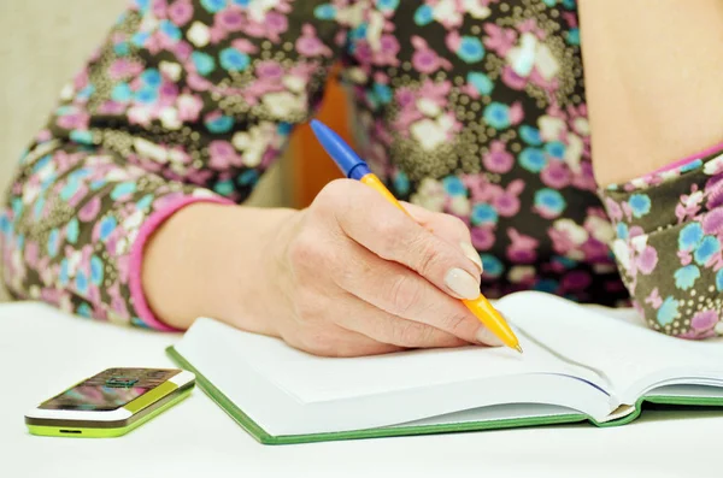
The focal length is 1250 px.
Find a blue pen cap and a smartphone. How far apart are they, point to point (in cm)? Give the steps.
Blue pen cap: at (340, 152), depth ~ 60.0 cm
Smartphone: at (110, 402), depth ~ 51.1 cm
Gap across the image ~ 14.3 cm
Depth gap = 60.0 - 51.1 = 8.9 cm
Straight-line distance = sqrt(gap across the image**2 + depth gap**2) = sqrt(14.3**2 + 8.9**2) = 16.8 cm
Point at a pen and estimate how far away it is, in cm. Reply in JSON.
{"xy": [374, 182], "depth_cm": 58.2}
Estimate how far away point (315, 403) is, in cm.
48.9
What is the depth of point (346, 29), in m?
0.800
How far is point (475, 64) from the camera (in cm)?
73.3
